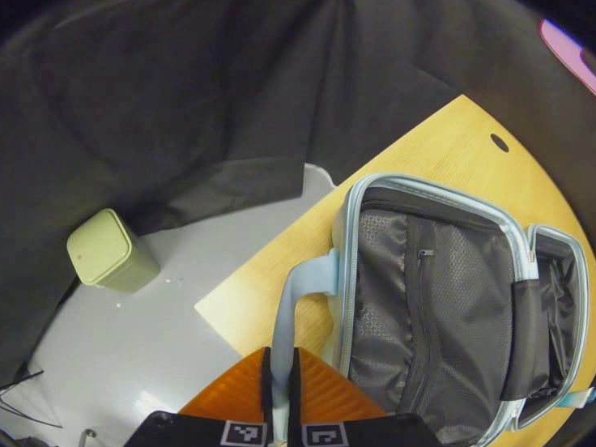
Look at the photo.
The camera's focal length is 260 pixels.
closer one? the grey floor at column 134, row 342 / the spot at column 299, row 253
Should be the spot at column 299, row 253.

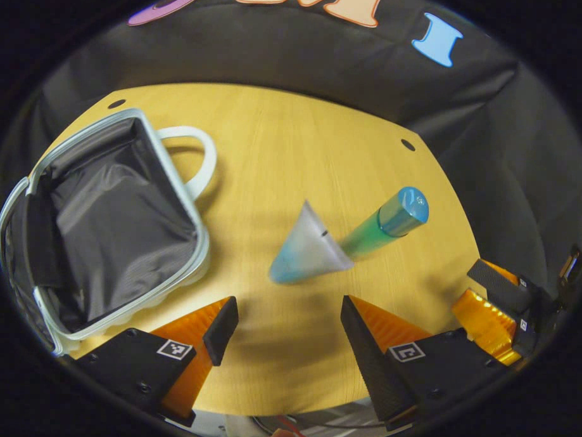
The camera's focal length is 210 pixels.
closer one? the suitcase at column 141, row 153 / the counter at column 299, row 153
Should be the suitcase.

